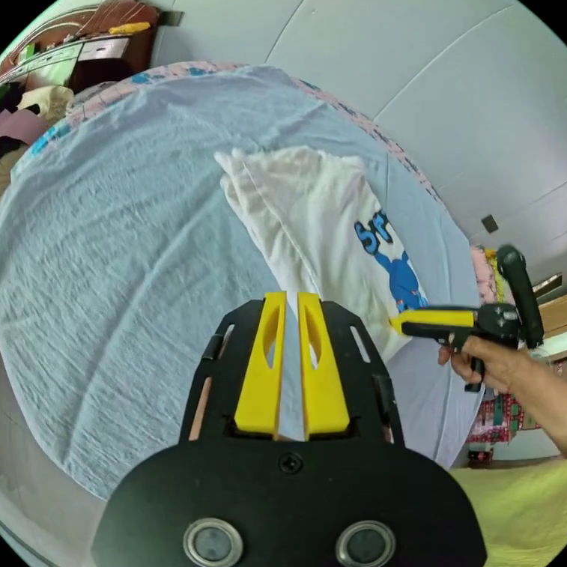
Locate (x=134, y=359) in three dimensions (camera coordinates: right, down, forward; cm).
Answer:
(-13.8, 6.7, 15.8)

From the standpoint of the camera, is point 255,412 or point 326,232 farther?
point 326,232

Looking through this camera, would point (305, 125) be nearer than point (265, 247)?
No

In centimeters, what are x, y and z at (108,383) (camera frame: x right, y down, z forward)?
(-16.1, 8.7, 13.9)

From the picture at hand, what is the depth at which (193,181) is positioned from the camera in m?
0.25

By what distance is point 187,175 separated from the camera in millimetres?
254

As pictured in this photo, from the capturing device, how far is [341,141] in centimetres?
50.0

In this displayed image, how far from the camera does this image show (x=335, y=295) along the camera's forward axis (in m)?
0.27

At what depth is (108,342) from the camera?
0.15 metres

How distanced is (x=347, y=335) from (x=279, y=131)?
1.491 ft

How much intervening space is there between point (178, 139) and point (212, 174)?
0.10 m

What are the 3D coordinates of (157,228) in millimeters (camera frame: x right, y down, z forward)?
(-142, -64, 212)

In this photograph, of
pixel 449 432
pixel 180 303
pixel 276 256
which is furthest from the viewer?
pixel 449 432

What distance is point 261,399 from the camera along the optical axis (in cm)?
6.4

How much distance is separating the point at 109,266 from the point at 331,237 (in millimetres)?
291

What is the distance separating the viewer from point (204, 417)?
0.190 ft

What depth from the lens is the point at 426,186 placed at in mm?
767

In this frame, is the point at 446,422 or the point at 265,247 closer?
the point at 265,247

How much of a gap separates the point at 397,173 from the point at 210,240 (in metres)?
0.68

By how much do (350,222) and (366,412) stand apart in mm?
336

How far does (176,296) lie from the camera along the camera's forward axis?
198 mm

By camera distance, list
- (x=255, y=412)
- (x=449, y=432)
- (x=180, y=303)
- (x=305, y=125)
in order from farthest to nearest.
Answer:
1. (x=305, y=125)
2. (x=449, y=432)
3. (x=180, y=303)
4. (x=255, y=412)
